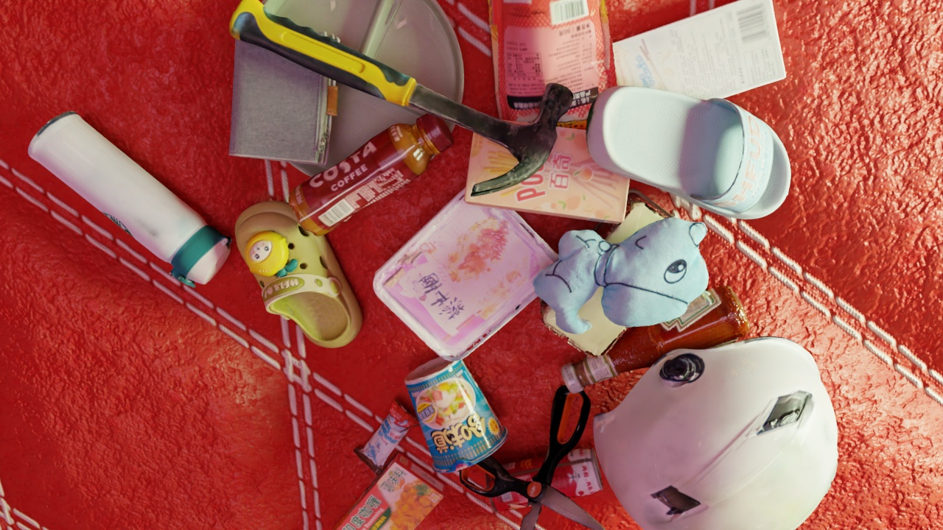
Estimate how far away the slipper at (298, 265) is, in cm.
74.9
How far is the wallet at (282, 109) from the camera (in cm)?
67.9
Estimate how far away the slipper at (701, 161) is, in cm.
63.2
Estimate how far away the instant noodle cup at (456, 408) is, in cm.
77.7
